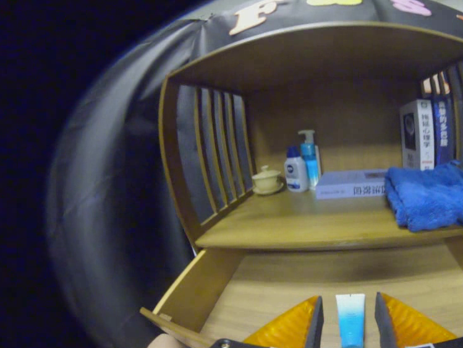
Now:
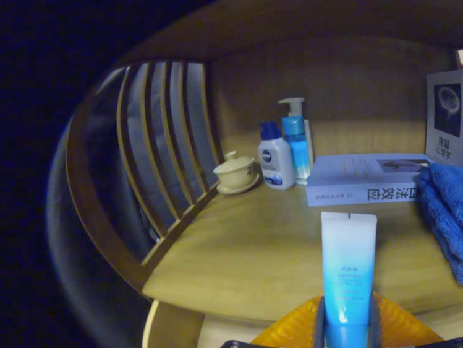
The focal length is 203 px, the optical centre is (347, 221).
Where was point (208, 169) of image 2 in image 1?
[247, 177]
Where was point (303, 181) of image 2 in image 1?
[314, 187]
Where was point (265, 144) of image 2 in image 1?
[289, 160]
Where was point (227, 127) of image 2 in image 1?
[261, 149]
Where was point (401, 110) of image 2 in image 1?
[382, 137]
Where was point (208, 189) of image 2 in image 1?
[246, 191]
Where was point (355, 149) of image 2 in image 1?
[351, 166]
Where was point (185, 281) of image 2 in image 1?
[233, 233]
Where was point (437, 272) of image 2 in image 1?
[387, 222]
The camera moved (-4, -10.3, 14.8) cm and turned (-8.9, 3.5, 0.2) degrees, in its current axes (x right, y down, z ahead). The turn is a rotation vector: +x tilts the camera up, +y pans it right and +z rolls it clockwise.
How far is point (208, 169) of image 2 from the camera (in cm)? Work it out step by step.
In image 1: (247, 177)
Lens distortion: too large to triangulate
Depth ≈ 32.7 cm
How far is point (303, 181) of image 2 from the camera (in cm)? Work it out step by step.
In image 1: (314, 187)
Lens distortion: too large to triangulate
Depth ≈ 36.2 cm
